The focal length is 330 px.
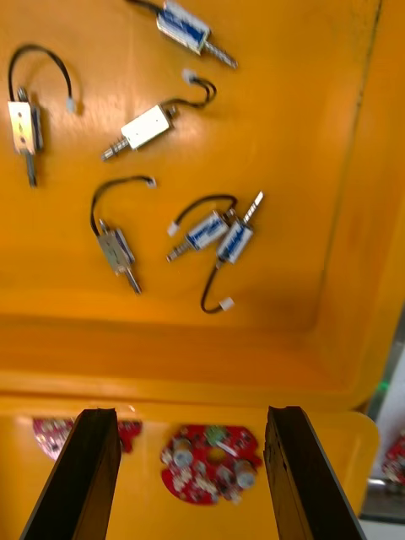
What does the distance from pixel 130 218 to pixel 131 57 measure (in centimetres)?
10.4

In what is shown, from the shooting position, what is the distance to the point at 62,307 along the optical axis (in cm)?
26.2

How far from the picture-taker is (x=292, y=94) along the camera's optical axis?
0.706ft

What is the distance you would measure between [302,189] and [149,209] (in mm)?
109

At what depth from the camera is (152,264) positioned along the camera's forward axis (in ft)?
0.825

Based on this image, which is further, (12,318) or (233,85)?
(12,318)

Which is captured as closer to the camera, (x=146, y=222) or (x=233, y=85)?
(x=233, y=85)

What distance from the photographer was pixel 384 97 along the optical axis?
195 mm

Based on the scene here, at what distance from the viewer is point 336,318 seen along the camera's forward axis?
234 mm

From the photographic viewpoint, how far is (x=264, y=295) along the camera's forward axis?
0.851 ft

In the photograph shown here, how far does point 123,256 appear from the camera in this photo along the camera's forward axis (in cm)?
23.5

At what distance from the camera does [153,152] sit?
0.742 feet

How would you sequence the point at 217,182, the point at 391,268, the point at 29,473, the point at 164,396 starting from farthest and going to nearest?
1. the point at 29,473
2. the point at 217,182
3. the point at 164,396
4. the point at 391,268

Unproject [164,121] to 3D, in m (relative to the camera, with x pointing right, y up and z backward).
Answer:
(-0.018, 0.088, -0.206)

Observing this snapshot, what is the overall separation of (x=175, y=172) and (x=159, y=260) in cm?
6.5

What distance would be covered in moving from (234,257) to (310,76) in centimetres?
12.8

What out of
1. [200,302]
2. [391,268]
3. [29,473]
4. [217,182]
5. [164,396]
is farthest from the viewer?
[29,473]

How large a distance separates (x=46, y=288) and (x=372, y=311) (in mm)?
229

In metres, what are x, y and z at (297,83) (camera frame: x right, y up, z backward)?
(0.067, 0.116, -0.213)

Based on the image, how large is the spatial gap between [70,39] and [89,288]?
16.9cm

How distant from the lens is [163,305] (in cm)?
26.2

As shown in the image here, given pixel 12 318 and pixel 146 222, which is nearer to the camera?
pixel 146 222

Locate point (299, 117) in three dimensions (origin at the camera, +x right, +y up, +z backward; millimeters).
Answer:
(70, 96, -219)
